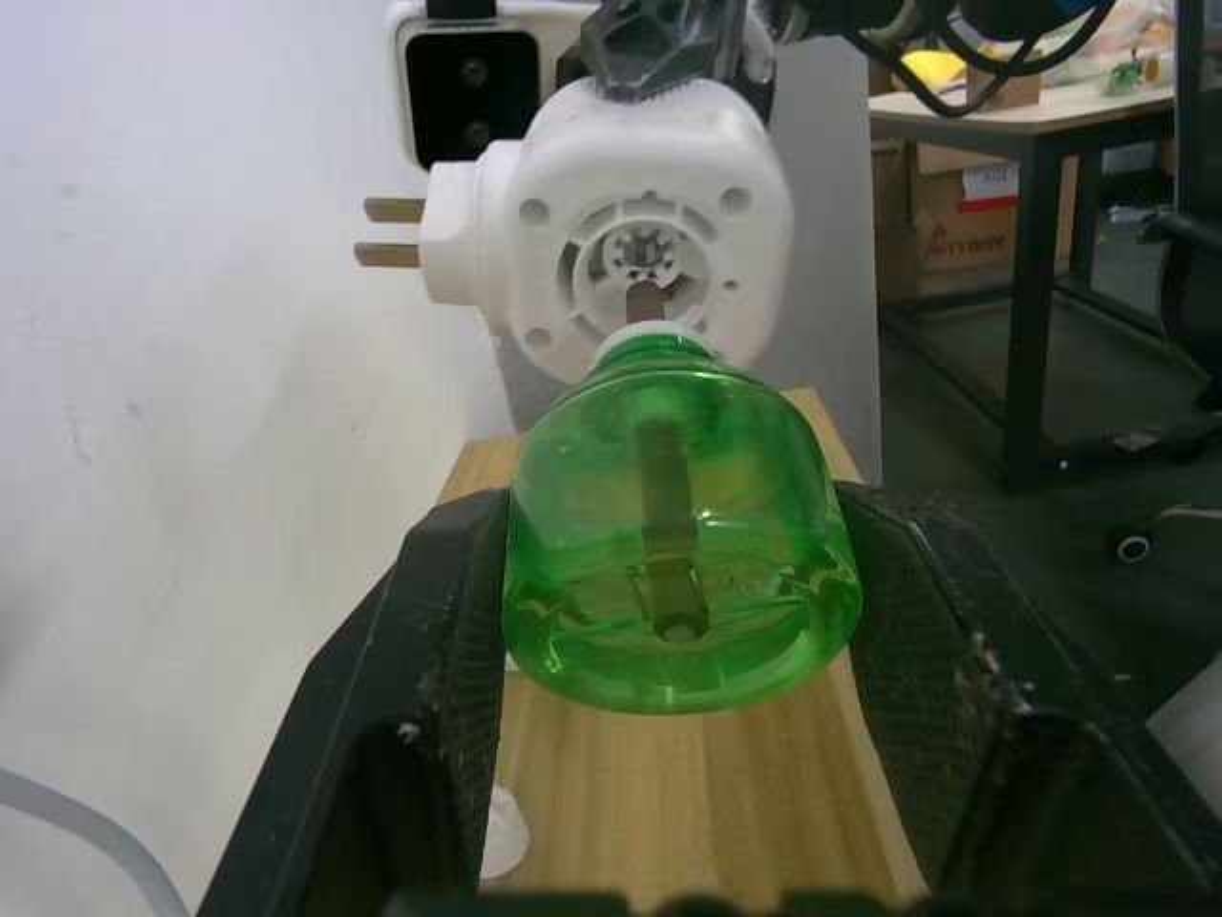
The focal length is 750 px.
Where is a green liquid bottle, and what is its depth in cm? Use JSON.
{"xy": [680, 574], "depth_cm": 8.0}
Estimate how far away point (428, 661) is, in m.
0.063
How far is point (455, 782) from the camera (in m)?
0.063
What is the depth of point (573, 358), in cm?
14.7
